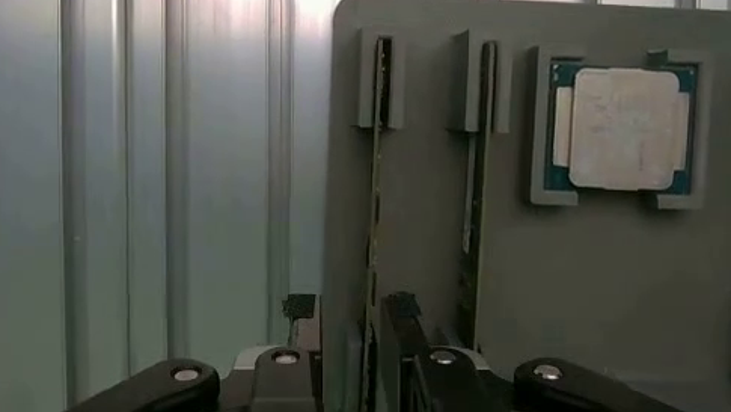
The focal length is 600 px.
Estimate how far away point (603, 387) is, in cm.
9.6
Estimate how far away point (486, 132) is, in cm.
19.8
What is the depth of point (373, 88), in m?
0.20
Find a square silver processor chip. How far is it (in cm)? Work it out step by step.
Location: (627, 133)
Endpoints: (627, 70), (627, 189)
Size in pixels = 189 − 70 = 119 px
Physical size ≈ 4.3 cm
Depth = focal length × physical size ÷ size in pixels = 600 × 4.3 ÷ 119 = 21.7 cm
